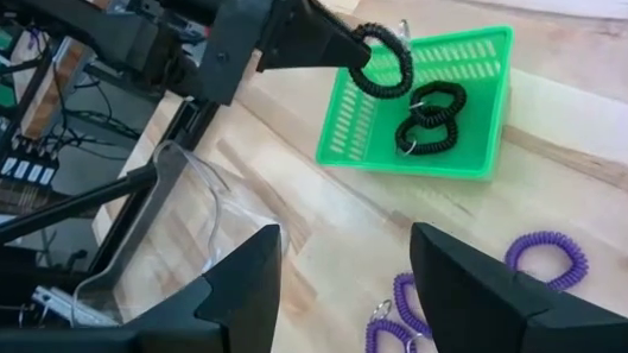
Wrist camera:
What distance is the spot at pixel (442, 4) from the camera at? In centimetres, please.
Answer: 38.2 cm from the camera.
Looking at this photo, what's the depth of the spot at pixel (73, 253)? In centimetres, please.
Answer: Maybe 279.8 cm.
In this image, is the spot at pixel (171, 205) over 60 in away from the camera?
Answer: No
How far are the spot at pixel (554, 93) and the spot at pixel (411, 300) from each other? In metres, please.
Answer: ~0.196 m
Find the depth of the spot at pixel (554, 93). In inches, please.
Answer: The depth is 11.5 in.
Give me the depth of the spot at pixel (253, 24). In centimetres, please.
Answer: Around 17.9 cm.
